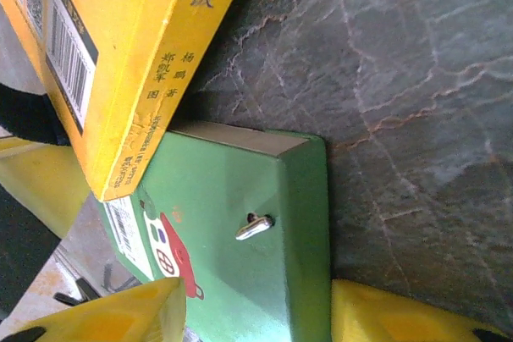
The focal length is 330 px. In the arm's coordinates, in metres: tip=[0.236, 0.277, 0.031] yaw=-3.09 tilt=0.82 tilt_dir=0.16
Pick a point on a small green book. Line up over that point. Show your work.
Small green book: at (253, 248)
Where the gripper would land: (257, 292)
Error right in the picture: about 0.002 m
Error up in the picture: about 0.020 m
Picture right, in the arm's axes = (cos(yaw), sin(yaw)) = (cos(-3.09), sin(-3.09)) = (-0.999, -0.052)
Picture up, in the arm's axes = (-sin(yaw), cos(yaw)) = (0.052, -0.999)
Move = error right * picture right + error up * picture up = 0.002 * (-0.999, -0.052) + 0.020 * (0.052, -0.999) = (-0.001, -0.020) m
Target = tip + move = (0.236, 0.277) + (-0.001, -0.020) = (0.235, 0.257) m
Distance to move = sqrt((-0.001)^2 + (-0.020)^2) = 0.02002 m
Lined up already (within 0.02 m)? 0.02002 >= 0.02, so no
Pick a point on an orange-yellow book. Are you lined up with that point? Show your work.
Orange-yellow book: at (110, 62)
Where the gripper would land: (257, 292)
Error right in the picture: about -0.038 m
Error up in the picture: about 0.060 m
Picture right, in the arm's axes = (cos(yaw), sin(yaw)) = (cos(-3.09), sin(-3.09)) = (-0.999, -0.052)
Picture up, in the arm's axes = (-sin(yaw), cos(yaw)) = (0.052, -0.999)
Move = error right * picture right + error up * picture up = -0.038 * (-0.999, -0.052) + 0.060 * (0.052, -0.999) = (0.041, -0.058) m
Target = tip + move = (0.236, 0.277) + (0.041, -0.058) = (0.277, 0.219) m
Distance to move = sqrt(0.041^2 + (-0.058)^2) = 0.071 m
Lined up (within 0.02 m)? 0.071 >= 0.02, so no
